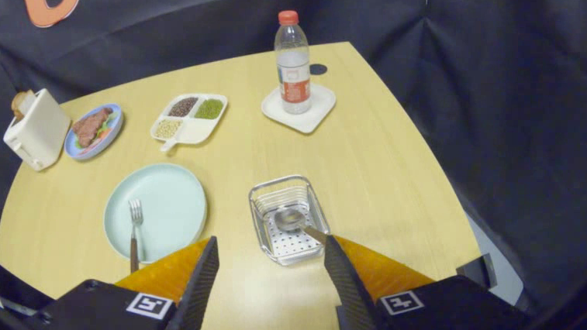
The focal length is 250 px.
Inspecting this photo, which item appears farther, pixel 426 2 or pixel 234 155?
pixel 426 2

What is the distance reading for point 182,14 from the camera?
0.605 m

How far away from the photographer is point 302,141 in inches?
17.84

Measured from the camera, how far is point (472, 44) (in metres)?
0.559

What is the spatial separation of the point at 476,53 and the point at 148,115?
100.8cm

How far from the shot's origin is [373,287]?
90 millimetres

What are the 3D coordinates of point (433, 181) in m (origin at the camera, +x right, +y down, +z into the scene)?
(0.231, 0.039, 0.369)

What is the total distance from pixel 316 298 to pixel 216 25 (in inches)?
34.16

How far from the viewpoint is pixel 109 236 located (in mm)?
315

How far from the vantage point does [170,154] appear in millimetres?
459

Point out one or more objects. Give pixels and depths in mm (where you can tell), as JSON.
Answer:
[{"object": "table", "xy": [378, 173], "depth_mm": 394}, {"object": "plate", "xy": [177, 196], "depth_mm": 388}, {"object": "wire cutlery holder", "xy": [270, 192]}]

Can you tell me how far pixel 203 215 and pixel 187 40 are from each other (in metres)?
0.699

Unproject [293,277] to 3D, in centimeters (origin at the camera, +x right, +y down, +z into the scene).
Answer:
(0.3, 17.4, 30.1)

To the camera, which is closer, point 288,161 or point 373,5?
point 288,161

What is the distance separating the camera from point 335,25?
29.15 inches

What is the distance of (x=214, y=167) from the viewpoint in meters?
0.433

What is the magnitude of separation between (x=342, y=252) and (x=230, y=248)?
0.830 feet

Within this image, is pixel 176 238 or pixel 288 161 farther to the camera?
pixel 288 161
